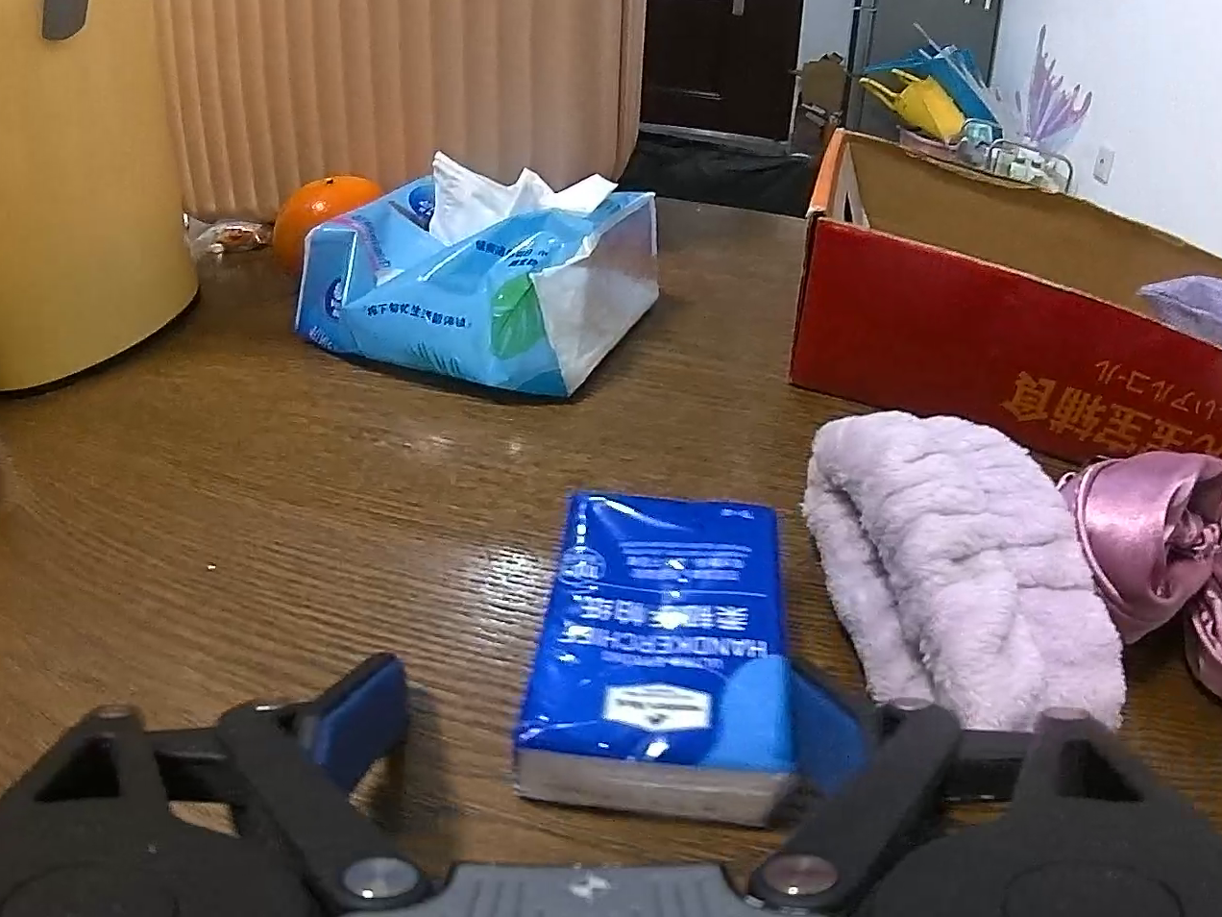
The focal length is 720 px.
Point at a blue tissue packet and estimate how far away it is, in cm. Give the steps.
Location: (657, 689)
Endpoints: (540, 639), (788, 668)
Size in pixels = √((788 − 540)² + (668 − 639)²) = 250 px
Physical size ≈ 5.0 cm
Distance from the camera = focal length × physical size ÷ size in pixels = 720 × 5.0 ÷ 250 = 14.4 cm
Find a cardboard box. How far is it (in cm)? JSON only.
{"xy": [951, 290], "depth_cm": 22.2}
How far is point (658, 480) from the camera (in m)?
0.23
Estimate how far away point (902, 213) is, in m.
0.41
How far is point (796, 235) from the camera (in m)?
0.42
